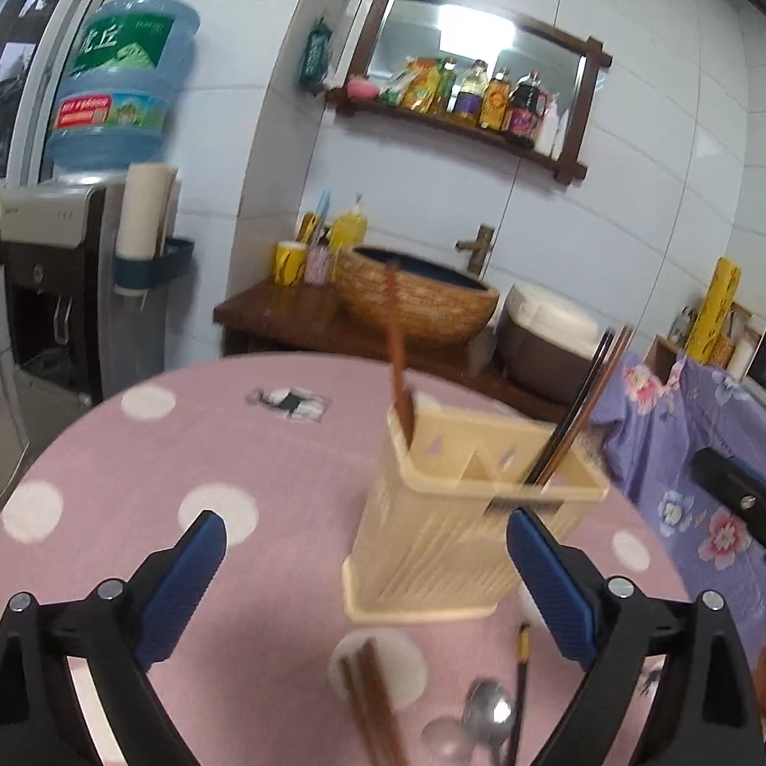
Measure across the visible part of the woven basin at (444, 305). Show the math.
Physical size ≈ 33.9 cm
Edges: (336, 273), (487, 322)
Apparent size = √((487 - 336)² + (322 - 273)²) = 159 px
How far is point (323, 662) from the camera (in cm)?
21.5
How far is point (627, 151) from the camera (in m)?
0.740
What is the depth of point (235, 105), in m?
0.541
